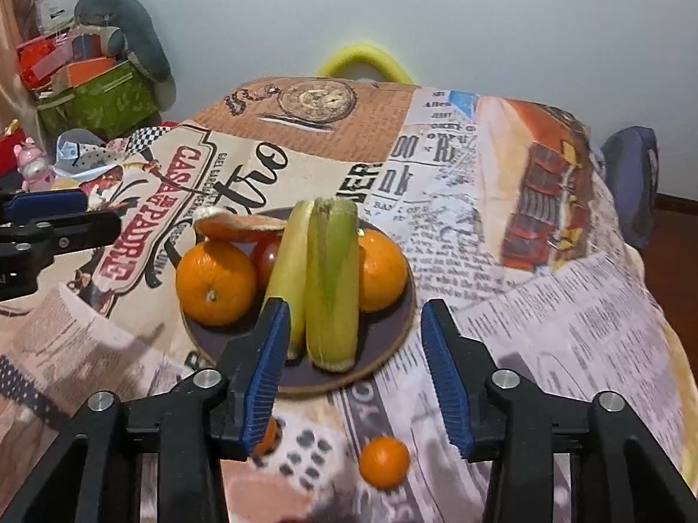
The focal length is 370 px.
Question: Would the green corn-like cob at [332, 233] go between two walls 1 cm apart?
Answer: no

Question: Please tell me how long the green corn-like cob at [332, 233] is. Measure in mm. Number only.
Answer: 113

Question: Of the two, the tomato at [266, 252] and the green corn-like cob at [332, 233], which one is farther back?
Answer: tomato

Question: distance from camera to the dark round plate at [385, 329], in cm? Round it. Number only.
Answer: 27

